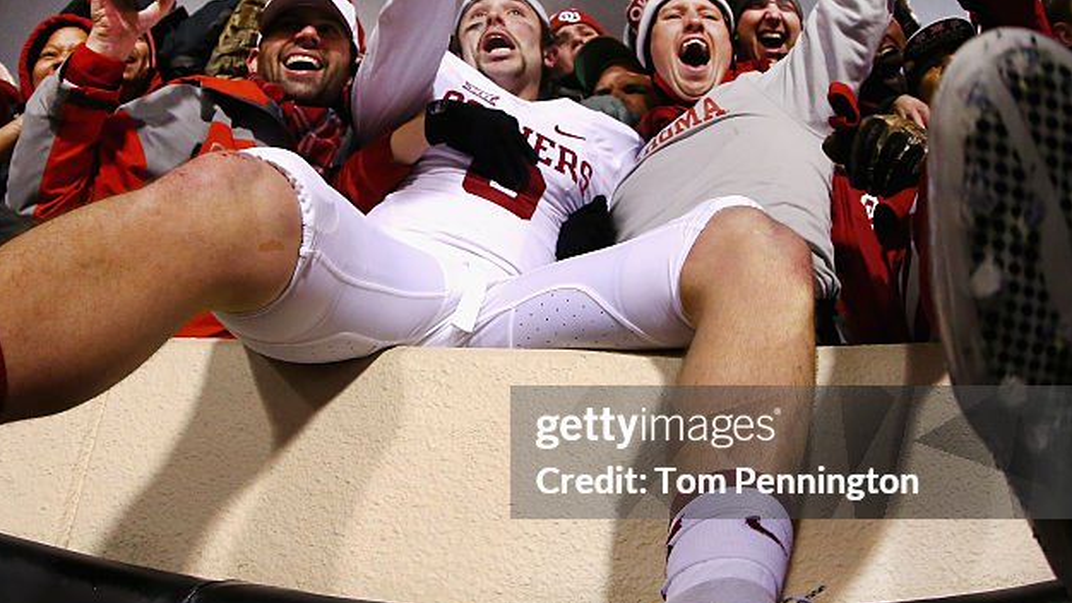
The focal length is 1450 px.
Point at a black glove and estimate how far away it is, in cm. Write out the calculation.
Pixel: (874, 146)
Edges: (827, 98), (915, 185)
Size in the image = √((915 - 827)² + (185 - 98)²) = 124 px
Real size ≈ 13.3 cm
Depth = focal length × real size / size in the image = 1450 × 13.3 / 124 = 155.5 cm
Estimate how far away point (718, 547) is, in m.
0.98
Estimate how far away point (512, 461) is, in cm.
130.2
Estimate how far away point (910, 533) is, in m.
1.20
